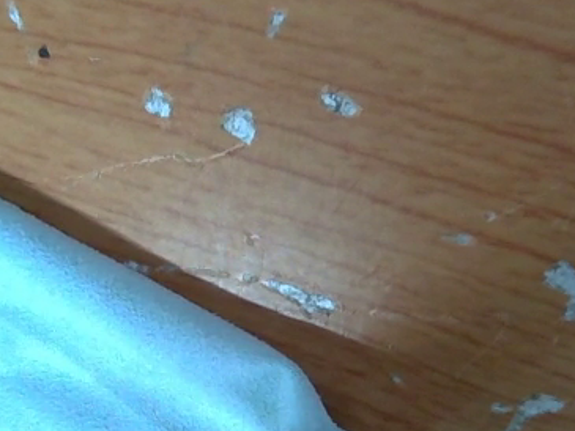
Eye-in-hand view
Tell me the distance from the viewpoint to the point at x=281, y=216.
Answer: Estimated at 8 centimetres.
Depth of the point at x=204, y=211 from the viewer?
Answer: The point at x=204, y=211 sits about 9 centimetres away.
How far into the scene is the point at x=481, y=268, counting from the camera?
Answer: Its depth is about 8 centimetres.
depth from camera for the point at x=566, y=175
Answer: Close to 7 centimetres.
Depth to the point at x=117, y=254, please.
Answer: The depth is 9 centimetres.
